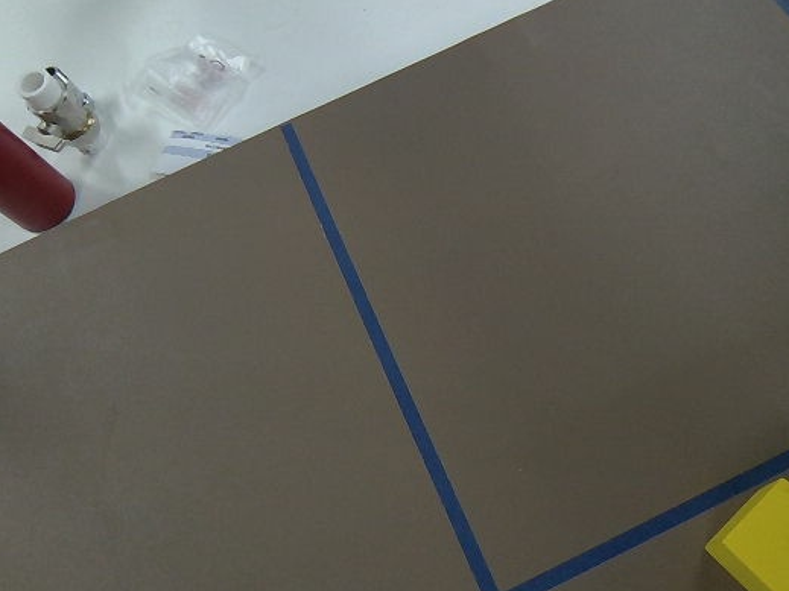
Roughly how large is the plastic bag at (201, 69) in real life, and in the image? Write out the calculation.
True span ≈ 9.6 cm
Edges: (172, 116), (219, 41)
Span in pixels = √((219 − 172)² + (116 − 41)²) = 89 px
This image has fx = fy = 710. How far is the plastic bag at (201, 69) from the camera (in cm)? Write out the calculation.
Distance = focal length × true span / span in pixels = 710 × 9.6 / 89 = 76.6 cm
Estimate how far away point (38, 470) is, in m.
0.494
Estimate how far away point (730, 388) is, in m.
0.456
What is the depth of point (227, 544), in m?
0.459
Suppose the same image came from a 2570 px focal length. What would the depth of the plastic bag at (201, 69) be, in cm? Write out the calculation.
Distance = focal length × true span / span in pixels = 2570 × 9.6 / 89 = 277.2 cm
